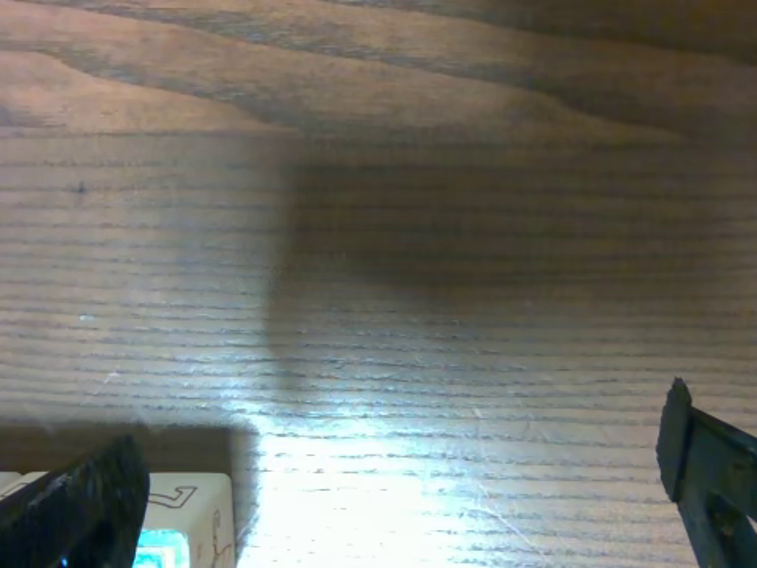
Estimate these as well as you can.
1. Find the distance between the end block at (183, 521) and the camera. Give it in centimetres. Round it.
It's 12 cm away.
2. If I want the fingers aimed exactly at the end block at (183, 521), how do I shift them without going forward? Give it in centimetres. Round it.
Slide 5 cm left and 3 cm down.
